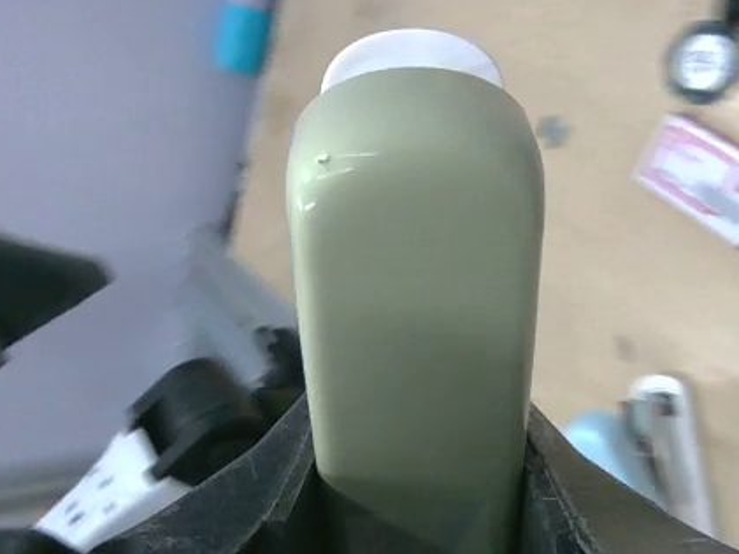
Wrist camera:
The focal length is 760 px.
whether the surface at (2, 525) is farther from the viewer than the surface at (629, 6)
Answer yes or no. Yes
farther from camera: the surface at (627, 132) than the surface at (199, 263)? Answer yes or no. No
farther from camera: the surface at (653, 298) than the surface at (406, 344)? Answer yes or no. Yes
How far off is the surface at (653, 298) from the surface at (406, 344) in millimeters? Reply in plain English. Roughly 330 millimeters in a straight line.
In this picture, how far from the camera is the surface at (725, 86) in millimeters? Reply in plain English. That's 349 millimeters.
